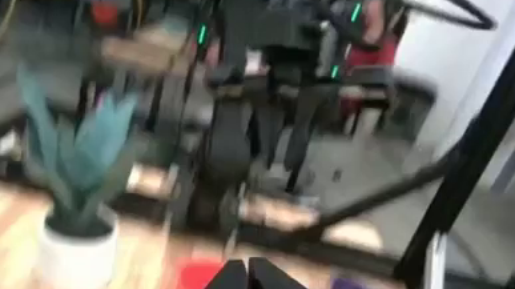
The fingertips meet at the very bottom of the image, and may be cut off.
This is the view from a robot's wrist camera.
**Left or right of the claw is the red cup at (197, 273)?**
Left.

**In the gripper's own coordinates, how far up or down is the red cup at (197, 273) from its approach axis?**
Down by 209 mm.

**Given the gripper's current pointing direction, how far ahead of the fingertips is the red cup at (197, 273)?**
~377 mm.

